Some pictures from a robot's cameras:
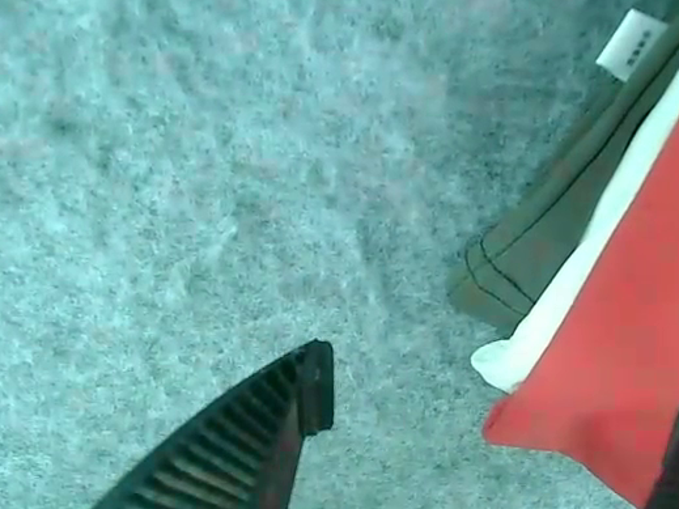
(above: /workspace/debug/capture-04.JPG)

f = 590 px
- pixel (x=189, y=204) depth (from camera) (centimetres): 17.5
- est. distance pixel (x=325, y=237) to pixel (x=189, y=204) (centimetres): 4.0
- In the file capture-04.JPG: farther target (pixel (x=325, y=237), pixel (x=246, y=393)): pixel (x=325, y=237)
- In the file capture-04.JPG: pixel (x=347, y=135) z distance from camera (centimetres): 16.2
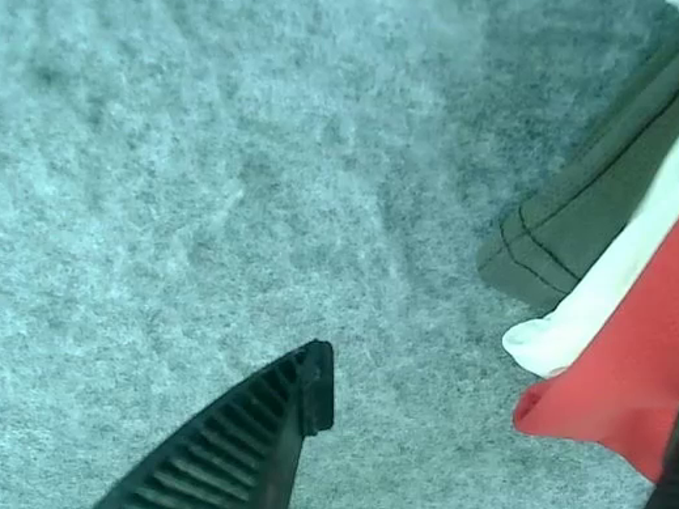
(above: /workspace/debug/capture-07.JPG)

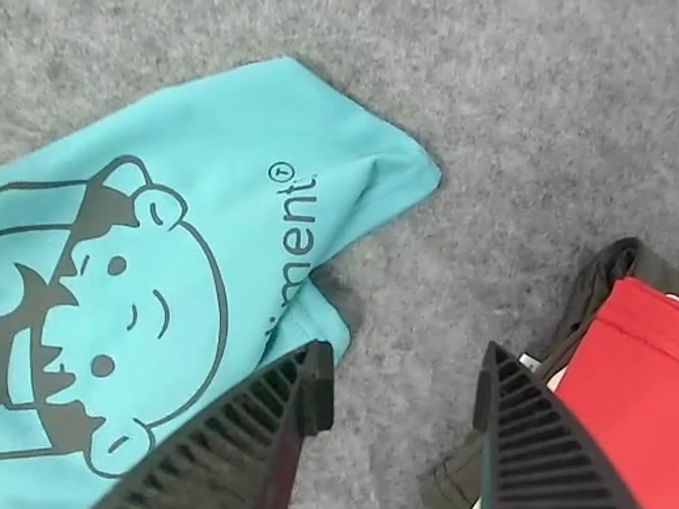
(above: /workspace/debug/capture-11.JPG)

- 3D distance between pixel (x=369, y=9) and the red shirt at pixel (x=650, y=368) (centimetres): 20.3
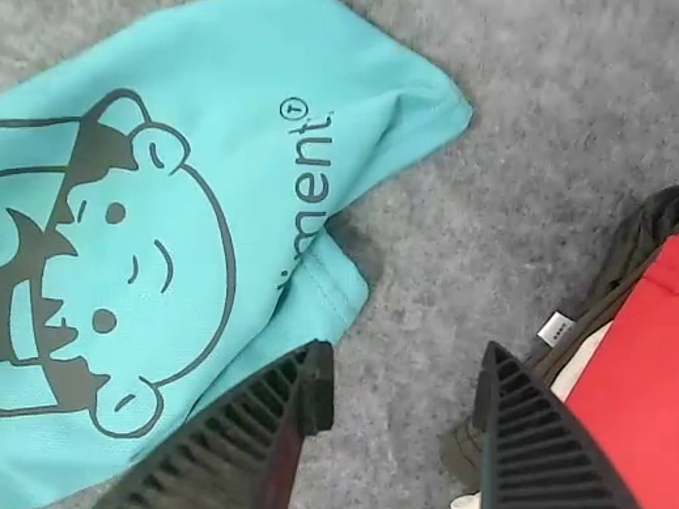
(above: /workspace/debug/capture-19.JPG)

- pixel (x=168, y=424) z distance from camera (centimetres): 25.5
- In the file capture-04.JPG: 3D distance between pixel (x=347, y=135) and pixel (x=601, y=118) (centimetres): 6.5
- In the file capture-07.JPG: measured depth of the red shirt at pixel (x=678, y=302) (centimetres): 10.8
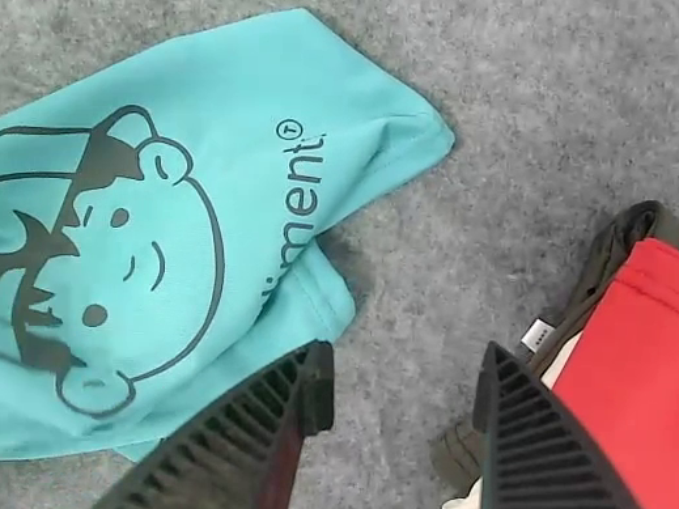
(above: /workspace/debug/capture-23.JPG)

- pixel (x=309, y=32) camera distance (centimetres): 26.3
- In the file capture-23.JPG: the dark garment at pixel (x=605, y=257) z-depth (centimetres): 26.5
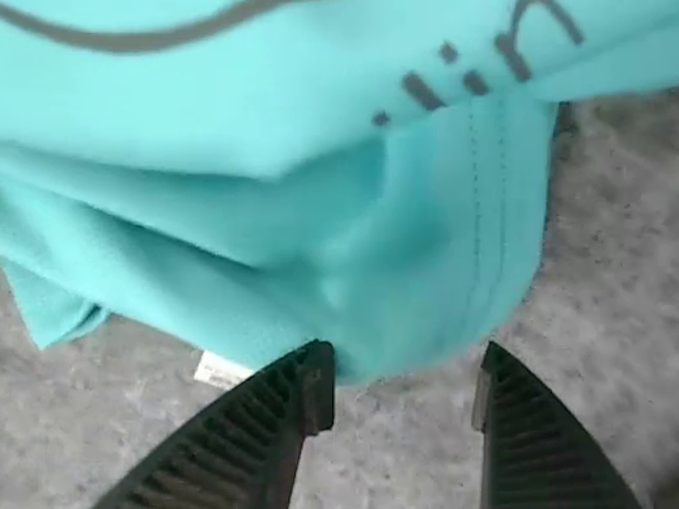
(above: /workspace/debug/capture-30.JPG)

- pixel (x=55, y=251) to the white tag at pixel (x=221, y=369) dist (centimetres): 5.1
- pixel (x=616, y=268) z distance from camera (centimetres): 14.2
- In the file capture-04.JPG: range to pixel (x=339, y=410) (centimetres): 20.0
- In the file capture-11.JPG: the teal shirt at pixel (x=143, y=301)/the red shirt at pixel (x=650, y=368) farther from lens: teal shirt
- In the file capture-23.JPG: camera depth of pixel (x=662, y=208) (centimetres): 26.0
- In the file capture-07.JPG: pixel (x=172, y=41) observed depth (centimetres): 14.3
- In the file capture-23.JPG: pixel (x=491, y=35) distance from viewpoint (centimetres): 27.7
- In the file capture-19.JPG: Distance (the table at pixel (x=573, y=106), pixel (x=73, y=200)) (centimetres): 21.6
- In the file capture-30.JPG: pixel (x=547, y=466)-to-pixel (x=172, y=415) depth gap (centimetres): 7.7
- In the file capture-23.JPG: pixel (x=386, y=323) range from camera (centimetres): 27.9
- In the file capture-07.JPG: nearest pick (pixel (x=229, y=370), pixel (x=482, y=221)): pixel (x=482, y=221)
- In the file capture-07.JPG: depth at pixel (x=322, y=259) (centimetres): 16.5
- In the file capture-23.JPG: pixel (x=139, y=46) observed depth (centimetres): 27.1
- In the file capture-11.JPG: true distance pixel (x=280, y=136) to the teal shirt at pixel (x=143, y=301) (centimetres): 9.8
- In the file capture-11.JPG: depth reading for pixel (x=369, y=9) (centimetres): 28.5
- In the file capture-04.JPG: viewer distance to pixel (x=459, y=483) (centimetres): 21.0
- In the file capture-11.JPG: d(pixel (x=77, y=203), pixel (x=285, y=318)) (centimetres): 10.6
